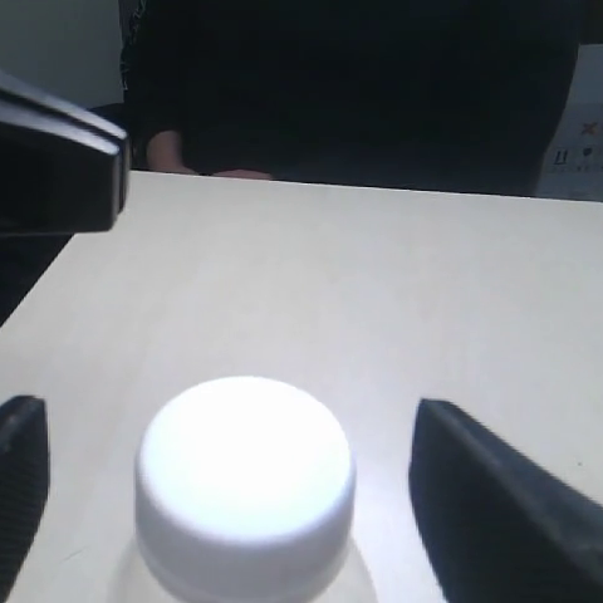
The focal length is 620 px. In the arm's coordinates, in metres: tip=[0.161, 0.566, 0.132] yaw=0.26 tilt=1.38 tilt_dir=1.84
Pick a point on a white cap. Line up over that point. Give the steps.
White cap: at (245, 470)
Where the gripper would land: (234, 440)
Error right in the picture ≈ 0.001 m
Error up in the picture ≈ -0.014 m
Picture right, in the arm's axes = (cos(yaw), sin(yaw)) = (cos(0.26), sin(0.26)) = (0.966, 0.257)
Picture up, in the arm's axes = (-sin(yaw), cos(yaw)) = (-0.257, 0.966)
Move = error right · picture right + error up · picture up = 0.001 · (0.966, 0.257) + (-0.014) · (-0.257, 0.966) = (0.005, -0.013) m
Target = tip + move = (0.161, 0.566) + (0.005, -0.013) = (0.166, 0.553) m
Distance to move = √(0.005² + (-0.013)²) = 0.014 m
Lined up already (within 0.02 m)? 0.014 < 0.02, so yes
